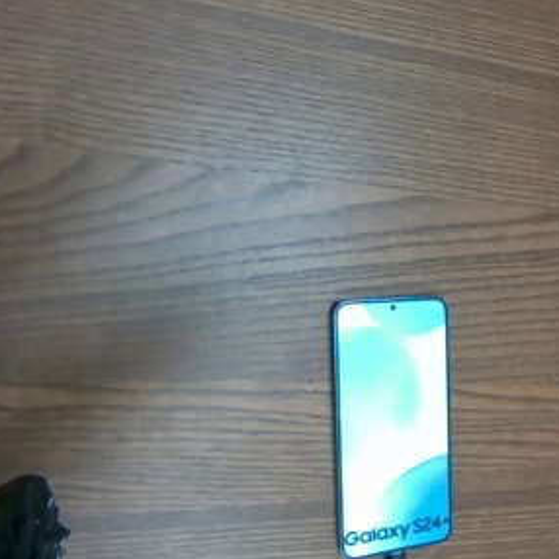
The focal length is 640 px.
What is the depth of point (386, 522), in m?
0.393
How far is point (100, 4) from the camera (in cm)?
33.5
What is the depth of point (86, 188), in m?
0.335
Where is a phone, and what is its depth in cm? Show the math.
Pixel: (391, 354)
Opposite edges: (388, 300), (396, 550)
Size in pixels = √((396 - 388)² + (550 - 300)²) = 250 px
True size ≈ 15.7 cm
Distance from the camera = focal length × true size / size in pixels = 640 × 15.7 / 250 = 40.2 cm
